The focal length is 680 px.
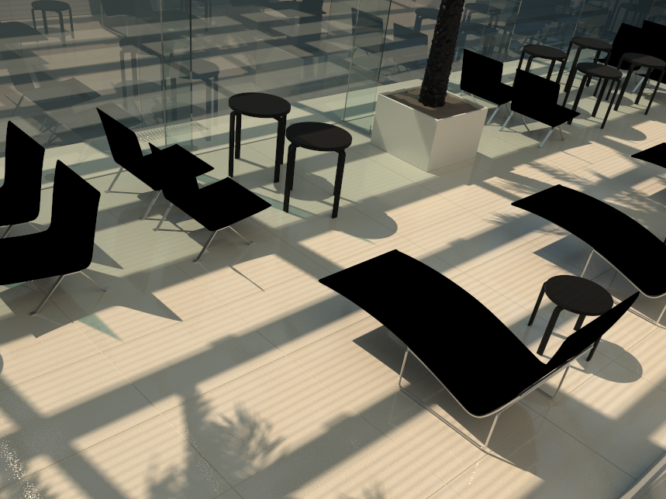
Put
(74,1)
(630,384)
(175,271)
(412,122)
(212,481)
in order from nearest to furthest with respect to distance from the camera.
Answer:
(212,481), (630,384), (175,271), (74,1), (412,122)

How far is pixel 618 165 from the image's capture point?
31.9ft

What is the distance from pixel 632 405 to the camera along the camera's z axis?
5.23m

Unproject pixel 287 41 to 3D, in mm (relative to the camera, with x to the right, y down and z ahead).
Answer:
(-548, -2418, 8562)

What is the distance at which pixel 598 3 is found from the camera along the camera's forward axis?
12702 mm

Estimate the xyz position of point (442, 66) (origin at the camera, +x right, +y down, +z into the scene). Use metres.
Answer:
(1.31, -2.16, 8.69)

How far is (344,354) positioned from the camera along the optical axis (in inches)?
211

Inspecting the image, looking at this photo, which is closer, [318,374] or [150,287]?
[318,374]

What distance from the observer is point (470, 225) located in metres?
7.60

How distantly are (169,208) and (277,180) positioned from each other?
63.1 inches

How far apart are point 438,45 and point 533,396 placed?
4.91 metres

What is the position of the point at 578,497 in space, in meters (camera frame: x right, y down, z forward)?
(1.64, 1.64, 4.32)

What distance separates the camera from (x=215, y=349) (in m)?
5.21

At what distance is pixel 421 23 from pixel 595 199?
4.03 metres

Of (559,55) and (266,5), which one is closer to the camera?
(266,5)

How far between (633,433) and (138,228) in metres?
4.76

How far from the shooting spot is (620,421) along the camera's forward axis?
5047 millimetres

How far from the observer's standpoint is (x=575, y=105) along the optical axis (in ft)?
35.5

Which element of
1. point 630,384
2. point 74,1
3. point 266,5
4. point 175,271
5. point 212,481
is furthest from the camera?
point 266,5

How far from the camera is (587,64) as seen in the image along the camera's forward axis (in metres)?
11.0

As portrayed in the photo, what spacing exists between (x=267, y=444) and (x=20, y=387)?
178 centimetres

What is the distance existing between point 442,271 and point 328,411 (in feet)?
7.85

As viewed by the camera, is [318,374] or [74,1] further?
[74,1]
